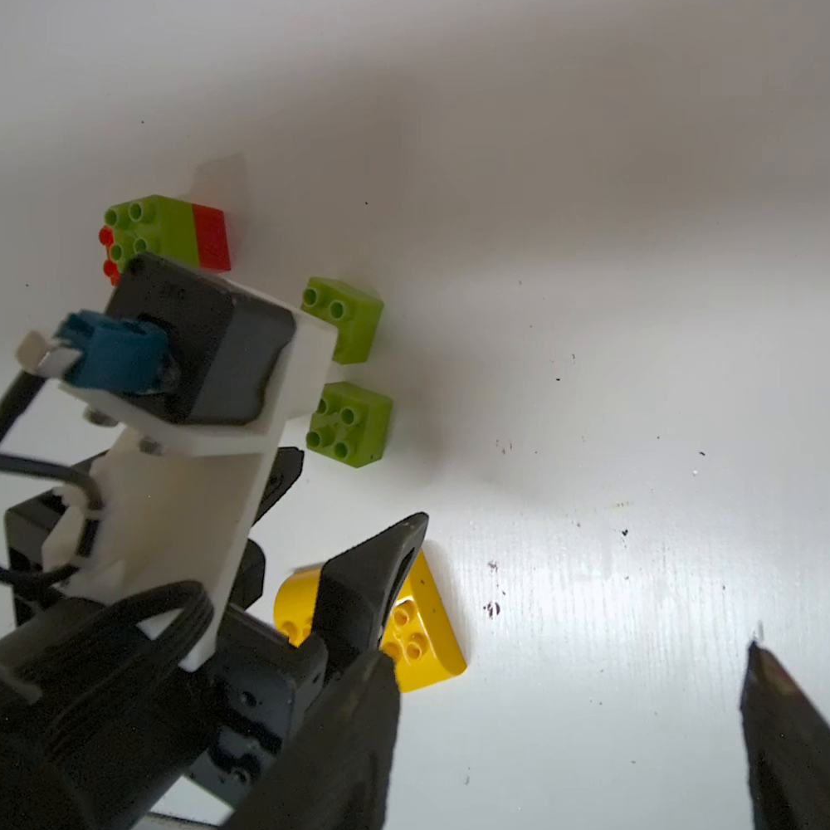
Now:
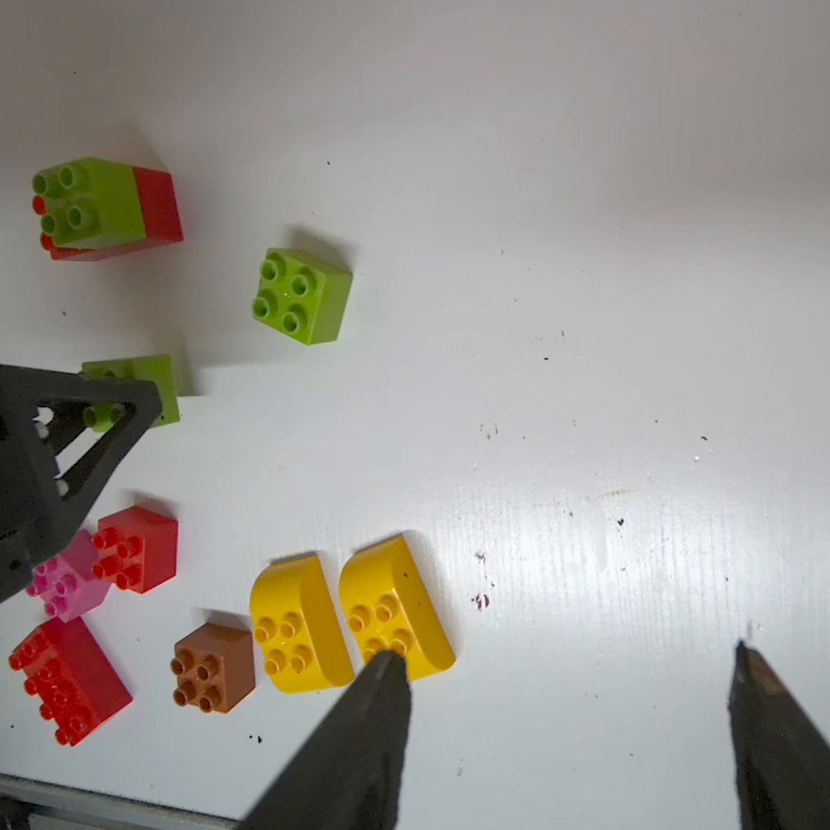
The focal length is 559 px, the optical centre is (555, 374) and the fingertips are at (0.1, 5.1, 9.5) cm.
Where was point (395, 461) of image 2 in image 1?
[416, 473]
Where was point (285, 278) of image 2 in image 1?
[324, 304]
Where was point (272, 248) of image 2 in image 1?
[313, 275]
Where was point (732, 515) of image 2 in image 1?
[728, 526]
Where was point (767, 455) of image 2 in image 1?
[760, 469]
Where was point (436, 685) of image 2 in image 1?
[448, 692]
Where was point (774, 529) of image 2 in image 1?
[768, 540]
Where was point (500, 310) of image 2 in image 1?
[517, 333]
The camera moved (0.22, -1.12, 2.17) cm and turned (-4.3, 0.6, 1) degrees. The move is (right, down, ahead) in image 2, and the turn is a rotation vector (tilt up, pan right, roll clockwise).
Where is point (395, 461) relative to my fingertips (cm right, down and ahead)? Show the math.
In image 1: (416, 473)
Lens distortion: small
Corrected for the turn = (416, 473) rotated by (4.3, -0.6, -1) degrees = (413, 433)
Shift in y = 433 − 461 = -28 px
Pixels from centre = 433 − 374 = 59 px
Depth = (focal length × move down − pixels from centre × move ahead) / shift = (559 × (-1.12) − 59 × 2.17) / (-28) = (-626.08 − 128.03) / (-28) = -754.11 / (-28) = 26.9 cm
Right of the camera ≈ -7.7 cm
Down from the camera ≈ 3.9 cm
From the fingertips = (right, down, depth) − fingertips = (-7.7, 3.9, 26.9) − (0.1, 5.1, 9.5) = (-7.8, -1.2, 17.4) cm
Is that point where the fingertips would close? no
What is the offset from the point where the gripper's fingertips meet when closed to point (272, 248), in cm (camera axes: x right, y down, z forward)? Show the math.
In image 1: (313, 275)
Lens distortion: small
Corrected for the turn = (313, 275) rotated by (4.3, -0.6, -1) degrees = (300, 235)
Shift in x = 300 − 272 = 28 px
Pixels from centre = 300 − 555 = -255 px
Depth = (focal length × move right − pixels from centre × move ahead) / shift = (559 × 0.22 − (-255) × 2.17) / 28 = (122.98 − (-553.35)) / 28 = 676.33 / 28 = 24.2 cm
Right of the camera ≈ -12.3 cm
Down from the camera ≈ -5.1 cm
From the fingertips = (right, down, depth) − fingertips = (-12.3, -5.1, 24.2) − (0.1, 5.1, 9.5) = (-12.4, -10.2, 14.7) cm
Is that point where the fingertips would close? no
